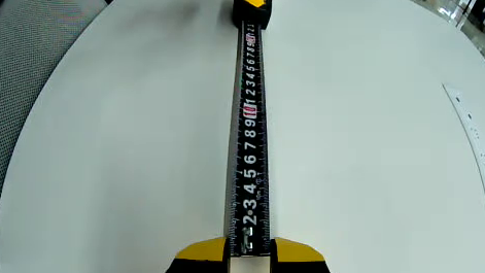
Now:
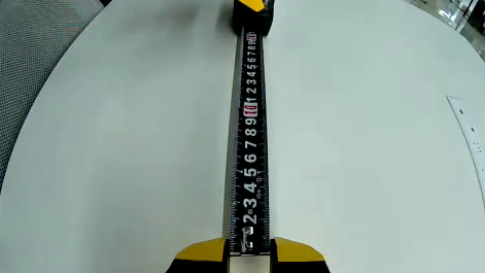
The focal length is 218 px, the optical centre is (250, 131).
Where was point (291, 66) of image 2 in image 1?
[292, 60]
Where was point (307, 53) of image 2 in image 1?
[307, 47]
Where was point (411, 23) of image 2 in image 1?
[409, 19]
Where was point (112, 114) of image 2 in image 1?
[118, 106]
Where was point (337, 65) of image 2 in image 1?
[336, 59]
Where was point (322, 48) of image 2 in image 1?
[322, 43]
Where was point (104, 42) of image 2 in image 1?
[108, 39]
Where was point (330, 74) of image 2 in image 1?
[329, 68]
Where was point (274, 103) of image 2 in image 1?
[276, 94]
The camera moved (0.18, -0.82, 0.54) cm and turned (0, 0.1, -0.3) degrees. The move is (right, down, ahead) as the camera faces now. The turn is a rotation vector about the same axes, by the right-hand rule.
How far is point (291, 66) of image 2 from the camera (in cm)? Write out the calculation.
In image 1: (292, 60)
Lens distortion: small
Without the rotation = (292, 60) rotated by (0, -0.1, 0.3) degrees = (292, 60)
Disparity in y = 60 - 66 = -6 px, too small to triangulate
Depth by eye ≈ 20.5 cm
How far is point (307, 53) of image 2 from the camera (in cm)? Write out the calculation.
In image 1: (307, 47)
Lens distortion: too large to triangulate
Depth by eye ≈ 21.8 cm
